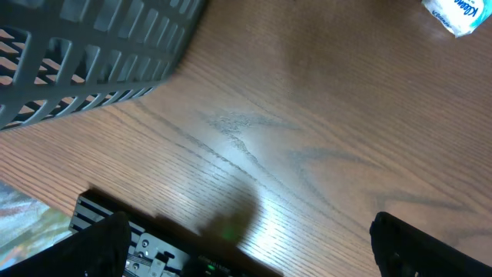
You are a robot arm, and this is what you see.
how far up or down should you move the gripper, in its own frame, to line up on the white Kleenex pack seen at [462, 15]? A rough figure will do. 7 cm up.
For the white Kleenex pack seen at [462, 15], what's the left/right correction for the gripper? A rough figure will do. 20 cm right.
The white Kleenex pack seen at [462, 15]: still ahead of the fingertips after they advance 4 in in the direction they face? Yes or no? Yes.
